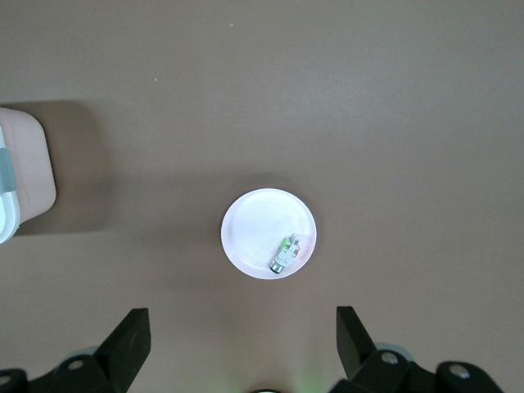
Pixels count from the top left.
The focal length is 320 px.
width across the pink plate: 18.6 centimeters
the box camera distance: 52.2 centimeters
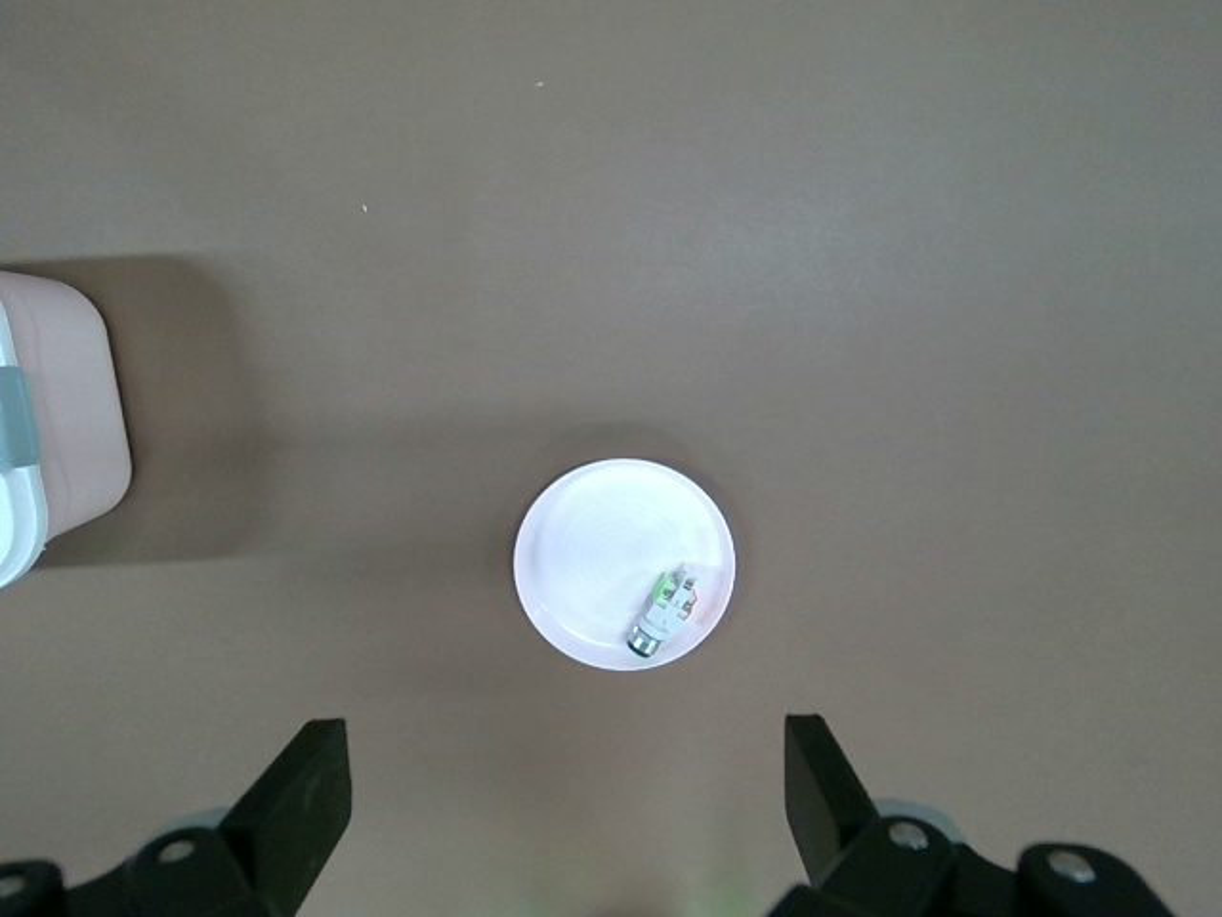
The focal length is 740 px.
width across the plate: 18.5 centimeters
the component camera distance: 60.6 centimeters
